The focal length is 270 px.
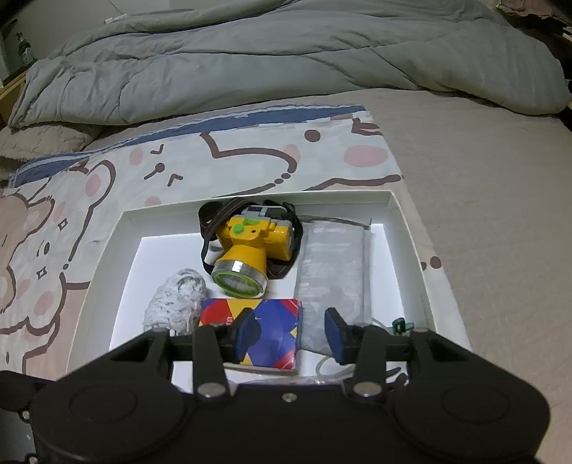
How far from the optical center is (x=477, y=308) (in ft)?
0.772

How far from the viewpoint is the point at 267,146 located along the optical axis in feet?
1.267

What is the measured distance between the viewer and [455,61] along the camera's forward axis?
450 mm

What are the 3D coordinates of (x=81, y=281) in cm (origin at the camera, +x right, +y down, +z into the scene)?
(-28.6, 4.7, 27.7)

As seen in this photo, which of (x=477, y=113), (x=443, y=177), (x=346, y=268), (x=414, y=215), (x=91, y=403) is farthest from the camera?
(x=477, y=113)

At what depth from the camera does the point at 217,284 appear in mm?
238

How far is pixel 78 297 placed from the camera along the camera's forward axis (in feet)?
0.862

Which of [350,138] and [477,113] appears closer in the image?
[350,138]

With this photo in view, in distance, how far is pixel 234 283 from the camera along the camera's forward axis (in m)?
0.233

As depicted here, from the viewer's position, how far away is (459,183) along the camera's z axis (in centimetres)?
34.4

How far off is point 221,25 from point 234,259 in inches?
27.84

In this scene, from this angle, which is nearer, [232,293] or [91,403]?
[91,403]

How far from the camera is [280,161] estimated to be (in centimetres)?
37.5

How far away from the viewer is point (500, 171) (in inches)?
14.04

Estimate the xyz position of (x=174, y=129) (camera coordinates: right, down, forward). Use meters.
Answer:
(-0.229, -0.233, 0.451)

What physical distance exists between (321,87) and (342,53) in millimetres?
102

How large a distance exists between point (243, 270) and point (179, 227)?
0.130 m

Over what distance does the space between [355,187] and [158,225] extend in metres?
0.251

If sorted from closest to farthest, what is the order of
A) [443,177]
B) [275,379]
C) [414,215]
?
[275,379] < [414,215] < [443,177]

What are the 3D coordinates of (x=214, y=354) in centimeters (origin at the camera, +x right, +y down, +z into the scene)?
(-2.3, 3.2, 7.2)

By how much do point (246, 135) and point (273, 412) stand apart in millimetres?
413

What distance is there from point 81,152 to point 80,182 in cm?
18.2

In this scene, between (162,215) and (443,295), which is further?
(162,215)
